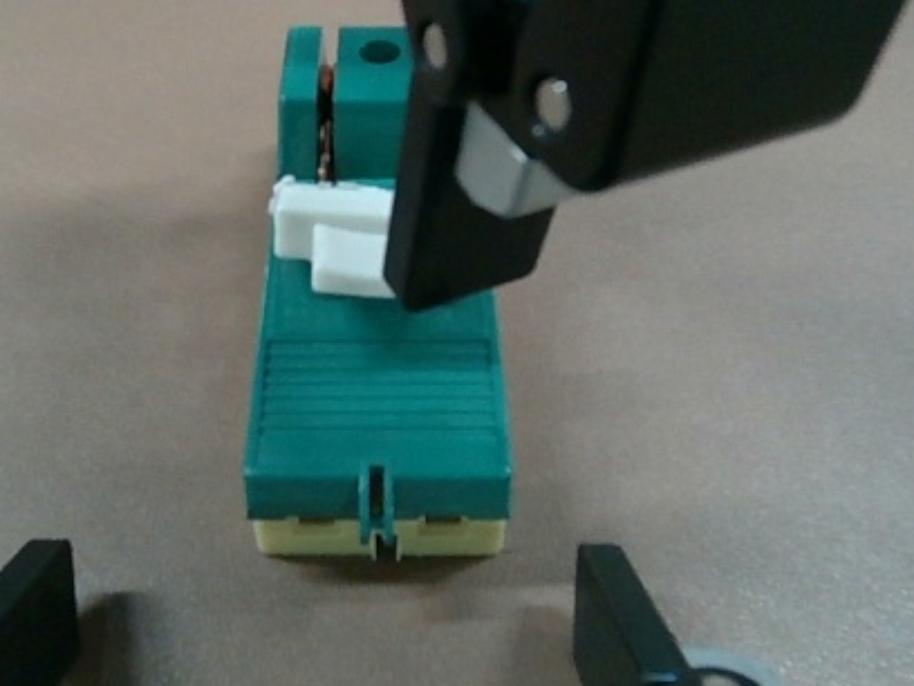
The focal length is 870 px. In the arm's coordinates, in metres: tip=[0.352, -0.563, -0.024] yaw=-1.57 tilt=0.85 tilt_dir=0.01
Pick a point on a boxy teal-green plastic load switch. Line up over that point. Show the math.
Boxy teal-green plastic load switch: pixel (377, 438)
Spot straight below the gripper: (322, 598)
Error right in the picture ≈ 0.011 m
Error up in the picture ≈ 0.009 m
Picture right, in the arm's axes = (cos(yaw), sin(yaw)) = (cos(-1.57), sin(-1.57)) = (0.001, -1.000)
Picture up, in the arm's axes = (-sin(yaw), cos(yaw)) = (1.000, 0.001)
Move = error right * picture right + error up * picture up = 0.011 * (0.001, -1.000) + 0.009 * (1.000, 0.001) = (0.009, -0.011) m
Goal = tip + move = (0.352, -0.563) + (0.009, -0.011) = (0.361, -0.574) m
Distance to move = sqrt(0.009^2 + (-0.011)^2) = 0.014 m
Lined up before the move (within 0.02 m)? 0.014 < 0.02, so yes
